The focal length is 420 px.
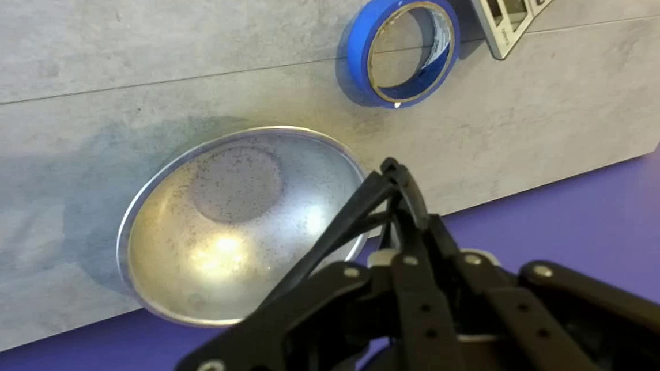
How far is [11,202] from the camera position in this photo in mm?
312

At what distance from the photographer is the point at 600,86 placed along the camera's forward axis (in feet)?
1.718

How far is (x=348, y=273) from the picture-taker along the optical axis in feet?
0.387

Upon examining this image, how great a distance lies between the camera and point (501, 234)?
1.778 feet

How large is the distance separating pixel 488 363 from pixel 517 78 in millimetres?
434

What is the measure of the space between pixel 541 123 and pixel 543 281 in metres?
0.462

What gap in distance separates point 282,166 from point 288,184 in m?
0.020

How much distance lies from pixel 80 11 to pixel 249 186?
0.181 m

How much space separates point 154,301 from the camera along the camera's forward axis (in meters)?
0.320

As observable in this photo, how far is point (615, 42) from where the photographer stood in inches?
19.19

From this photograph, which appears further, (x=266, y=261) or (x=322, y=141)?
(x=266, y=261)

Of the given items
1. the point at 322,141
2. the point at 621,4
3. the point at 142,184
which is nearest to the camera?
the point at 322,141

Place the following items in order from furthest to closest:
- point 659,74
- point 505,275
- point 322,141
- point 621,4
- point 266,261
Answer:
1. point 659,74
2. point 621,4
3. point 266,261
4. point 322,141
5. point 505,275

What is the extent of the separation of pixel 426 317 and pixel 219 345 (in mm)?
45

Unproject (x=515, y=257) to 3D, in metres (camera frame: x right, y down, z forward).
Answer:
(0.232, 0.091, 0.521)

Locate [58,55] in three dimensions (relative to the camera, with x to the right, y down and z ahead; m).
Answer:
(-0.172, -0.083, 0.275)

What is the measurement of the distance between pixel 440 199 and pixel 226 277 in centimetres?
27.5

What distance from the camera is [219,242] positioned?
390 mm

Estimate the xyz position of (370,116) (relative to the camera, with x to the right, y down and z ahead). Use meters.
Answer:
(0.039, -0.066, 0.403)

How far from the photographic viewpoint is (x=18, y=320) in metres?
0.369

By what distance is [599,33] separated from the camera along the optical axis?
466 millimetres

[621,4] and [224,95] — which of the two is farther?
[621,4]

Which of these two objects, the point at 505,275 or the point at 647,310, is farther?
the point at 505,275
